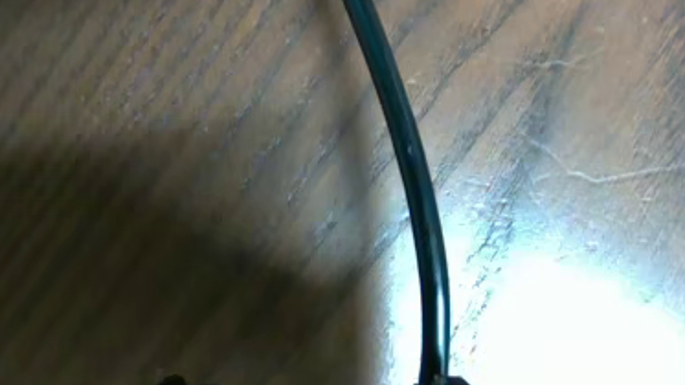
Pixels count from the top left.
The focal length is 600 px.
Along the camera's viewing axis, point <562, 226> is 119 millimeters out.
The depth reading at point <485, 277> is 118 millimeters.
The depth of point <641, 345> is 123 millimeters.
